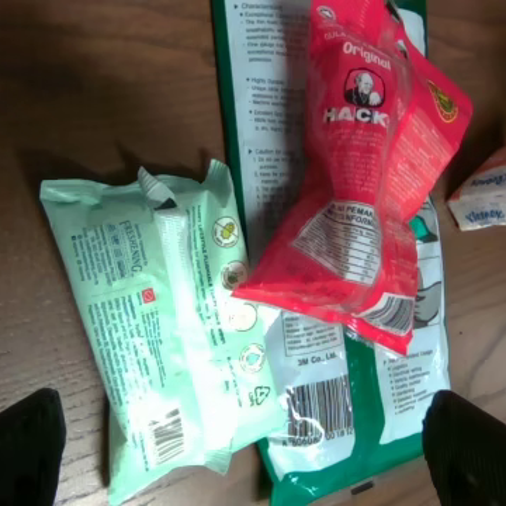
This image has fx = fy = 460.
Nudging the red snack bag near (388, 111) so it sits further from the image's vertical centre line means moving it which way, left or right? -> right
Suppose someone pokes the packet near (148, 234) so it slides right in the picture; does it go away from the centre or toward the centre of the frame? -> toward the centre
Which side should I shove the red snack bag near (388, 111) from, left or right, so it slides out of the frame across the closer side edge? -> left
